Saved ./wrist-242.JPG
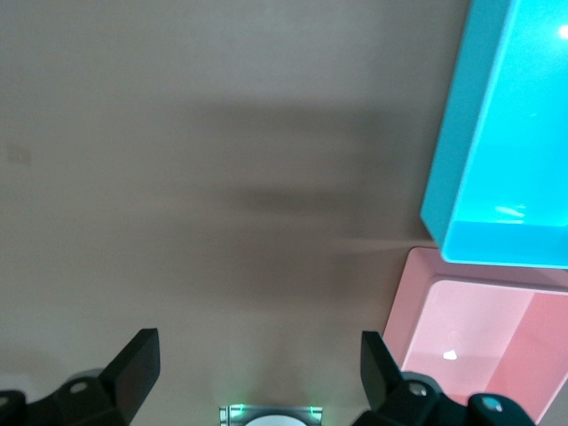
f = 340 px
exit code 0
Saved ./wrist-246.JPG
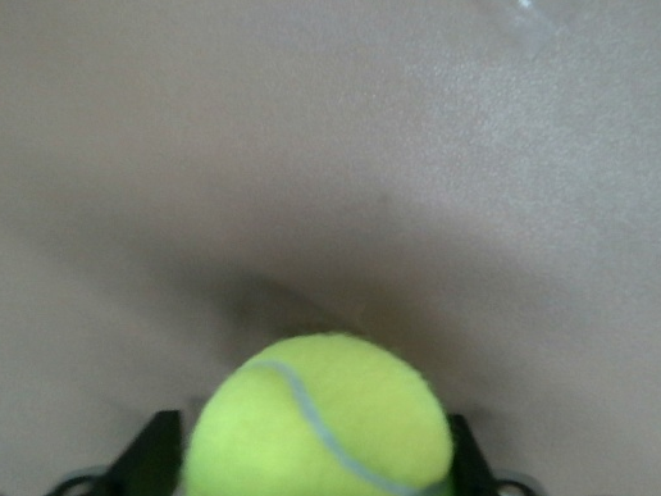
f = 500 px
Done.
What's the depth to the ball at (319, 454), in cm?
10.8
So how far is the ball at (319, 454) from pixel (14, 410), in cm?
13.9
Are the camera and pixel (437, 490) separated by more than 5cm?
Yes
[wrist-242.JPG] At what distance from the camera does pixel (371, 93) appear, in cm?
42.1
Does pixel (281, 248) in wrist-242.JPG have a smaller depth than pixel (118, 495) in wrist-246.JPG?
No
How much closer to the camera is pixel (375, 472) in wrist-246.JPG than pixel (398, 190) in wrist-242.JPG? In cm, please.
36.3
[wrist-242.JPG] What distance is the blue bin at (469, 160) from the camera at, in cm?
35.6
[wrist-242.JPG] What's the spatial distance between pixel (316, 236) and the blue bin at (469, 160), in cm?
22.4
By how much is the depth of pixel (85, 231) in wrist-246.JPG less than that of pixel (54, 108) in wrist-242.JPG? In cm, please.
25.1
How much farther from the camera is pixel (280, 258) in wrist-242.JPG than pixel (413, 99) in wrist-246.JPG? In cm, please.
36.4
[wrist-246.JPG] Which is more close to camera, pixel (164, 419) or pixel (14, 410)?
pixel (164, 419)
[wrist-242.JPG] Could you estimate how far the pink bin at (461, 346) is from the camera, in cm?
58.6
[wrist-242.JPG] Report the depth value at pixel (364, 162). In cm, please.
45.6
